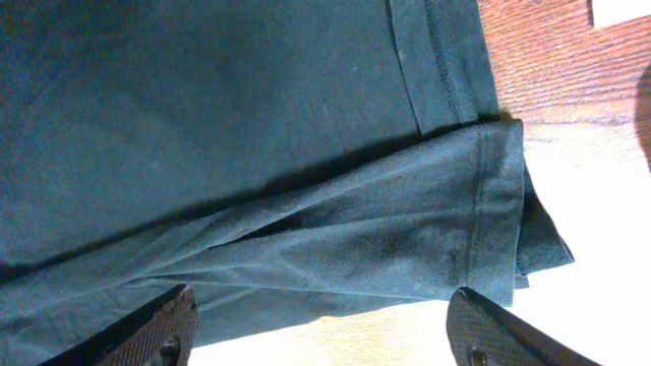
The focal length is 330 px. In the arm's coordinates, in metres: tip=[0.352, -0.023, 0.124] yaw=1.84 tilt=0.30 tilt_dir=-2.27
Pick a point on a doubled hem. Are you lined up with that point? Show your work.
Doubled hem: pixel (488, 215)
Spot straight below the gripper: (357, 198)
Gap right in the picture ≈ 0.082 m
Gap up in the picture ≈ -0.006 m
Picture right, in the arm's axes = (cos(yaw), sin(yaw)) = (cos(1.84), sin(1.84)) = (-0.266, 0.964)
Picture up, in the arm's axes = (-sin(yaw), cos(yaw)) = (-0.964, -0.266)
Move = gap right × picture right + gap up × picture up = 0.082 × (-0.266, 0.964) + (-0.006) × (-0.964, -0.266) = (-0.016, 0.081) m
New position = tip + move = (0.352, -0.023) + (-0.016, 0.081) = (0.336, 0.058) m
Length of the move = √((-0.016)² + 0.081²) = 0.083 m
Lined up (within 0.02 m)? 0.083 ≥ 0.02, so no
